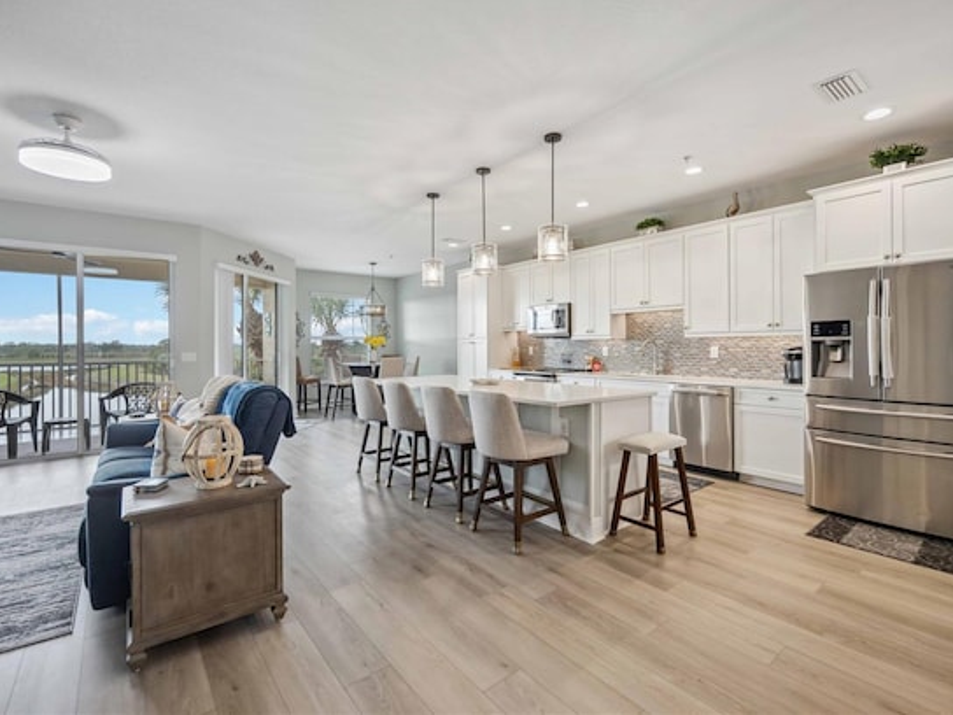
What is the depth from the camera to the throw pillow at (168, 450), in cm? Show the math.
Edges: (171, 418), (166, 477)
Real size across the view ≈ 29.2 cm
Size in pixels = √((171 − 166)² + (477 − 418)²) = 59 px
Focal length ≈ 480 px
Distance from the camera = focal length × real size ÷ size in pixels = 480 × 29.2 ÷ 59 = 237.6 cm
